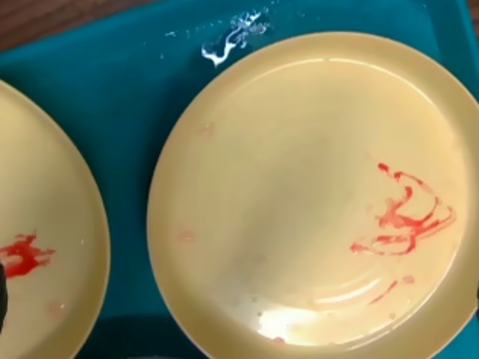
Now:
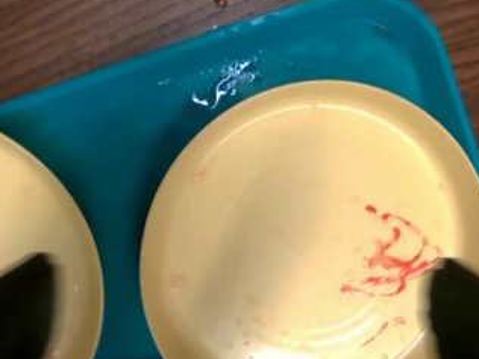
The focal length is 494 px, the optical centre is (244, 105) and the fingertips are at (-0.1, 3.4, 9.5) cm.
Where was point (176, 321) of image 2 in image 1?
[183, 277]
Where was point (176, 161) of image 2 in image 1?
[183, 115]
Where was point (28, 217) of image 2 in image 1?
[31, 169]
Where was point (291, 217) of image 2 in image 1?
[302, 174]
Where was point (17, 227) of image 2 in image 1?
[20, 179]
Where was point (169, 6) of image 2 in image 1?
out of view
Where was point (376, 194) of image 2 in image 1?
[389, 152]
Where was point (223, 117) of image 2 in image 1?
[232, 70]
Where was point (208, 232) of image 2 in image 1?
[216, 188]
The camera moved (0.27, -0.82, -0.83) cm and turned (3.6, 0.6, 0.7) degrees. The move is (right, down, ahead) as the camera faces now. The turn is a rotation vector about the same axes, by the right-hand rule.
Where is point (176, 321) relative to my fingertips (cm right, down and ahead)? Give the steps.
Match in image 1: (183, 277)
Lens distortion: small
Without the rotation = (183, 277) rotated by (-3.6, -0.6, -0.7) degrees = (179, 314)
Disparity in y = 314 - 321 = -7 px, too small to triangulate
Depth by eye ≈ 25.8 cm
Right of the camera = (x - centre x) · depth / focal length = (176 - 244) · 25.8 / 494 = -3.6 cm
Down from the camera = (y - centre y) · depth / focal length = (321 - 105) · 25.8 / 494 = 11.3 cm
Offset = (right, down, depth) - fingertips = (-3.6, 11.3, 25.8) - (-0.1, 3.4, 9.5) = (-3.5, 7.9, 16.3) cm
Would the fingertips close on that exact spot? no
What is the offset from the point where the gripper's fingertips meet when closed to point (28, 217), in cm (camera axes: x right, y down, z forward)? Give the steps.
Match in image 1: (31, 169)
Lens distortion: small, but there's too little parallax to triangulate reliably
Depth by eye ≈ 24.4 cm
Right of the camera = (x - centre x) · depth / focal length = (28 - 244) · 24.4 / 494 = -10.7 cm
Down from the camera = (y - centre y) · depth / focal length = (217 - 105) · 24.4 / 494 = 5.5 cm
Offset = (right, down, depth) - fingertips = (-10.7, 5.5, 24.4) - (-0.1, 3.4, 9.5) = (-10.6, 2.1, 14.9) cm
Would the fingertips close on that exact spot? no
